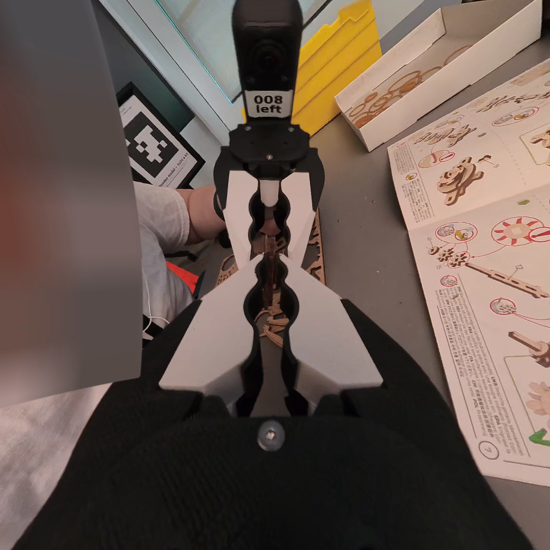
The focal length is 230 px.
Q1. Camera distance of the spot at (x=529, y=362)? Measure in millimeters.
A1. Roughly 108 mm.

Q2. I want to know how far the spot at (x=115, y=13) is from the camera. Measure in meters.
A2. 1.740 m, roughly.

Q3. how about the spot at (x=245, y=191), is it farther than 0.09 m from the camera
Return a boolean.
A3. True

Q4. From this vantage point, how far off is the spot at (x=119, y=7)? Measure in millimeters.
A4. It's roughly 1850 mm from the lens.

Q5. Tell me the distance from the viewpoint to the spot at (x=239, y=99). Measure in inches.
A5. Depth: 96.1 in.

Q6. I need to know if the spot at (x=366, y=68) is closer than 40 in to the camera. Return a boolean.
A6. True

